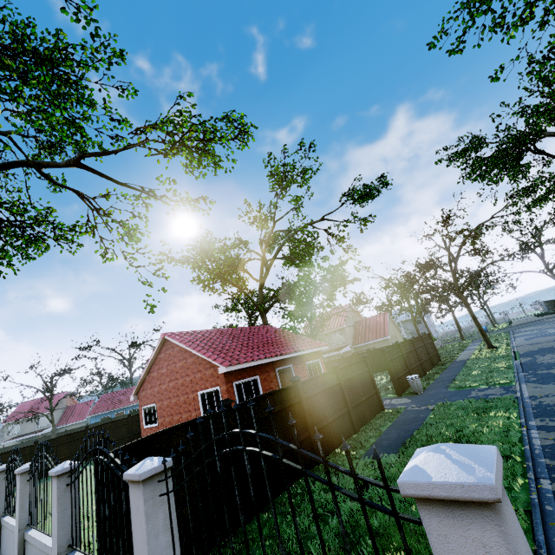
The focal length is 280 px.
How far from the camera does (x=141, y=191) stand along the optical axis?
16.2 meters

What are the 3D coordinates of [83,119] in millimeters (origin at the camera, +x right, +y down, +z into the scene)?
(-12681, -10355, 18156)

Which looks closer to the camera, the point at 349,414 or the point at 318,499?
the point at 318,499

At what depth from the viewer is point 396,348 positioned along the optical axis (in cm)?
1742

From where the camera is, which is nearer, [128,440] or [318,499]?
[318,499]

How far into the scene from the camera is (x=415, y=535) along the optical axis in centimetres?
450

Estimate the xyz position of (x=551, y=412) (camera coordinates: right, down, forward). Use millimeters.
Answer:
(8075, 3967, 8164)

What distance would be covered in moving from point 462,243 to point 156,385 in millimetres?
28518

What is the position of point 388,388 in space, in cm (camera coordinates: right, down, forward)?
(701, 701, 1759)

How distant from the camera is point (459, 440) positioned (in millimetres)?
7629

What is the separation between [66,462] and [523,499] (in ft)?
27.4

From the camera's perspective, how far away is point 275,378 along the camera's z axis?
57.2ft

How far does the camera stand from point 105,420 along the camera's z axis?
45.5 meters

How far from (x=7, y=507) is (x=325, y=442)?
9569 millimetres

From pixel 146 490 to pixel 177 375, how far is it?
1556 cm

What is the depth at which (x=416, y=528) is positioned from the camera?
4.74m

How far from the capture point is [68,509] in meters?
4.95

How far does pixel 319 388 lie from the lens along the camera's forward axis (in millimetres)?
9883

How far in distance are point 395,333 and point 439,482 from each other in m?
42.2

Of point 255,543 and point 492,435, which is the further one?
point 492,435

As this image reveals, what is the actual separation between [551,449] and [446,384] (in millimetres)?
9557

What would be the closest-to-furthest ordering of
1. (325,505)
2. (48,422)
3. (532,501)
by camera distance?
(532,501), (325,505), (48,422)

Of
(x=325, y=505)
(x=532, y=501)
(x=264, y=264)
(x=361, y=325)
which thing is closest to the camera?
(x=532, y=501)
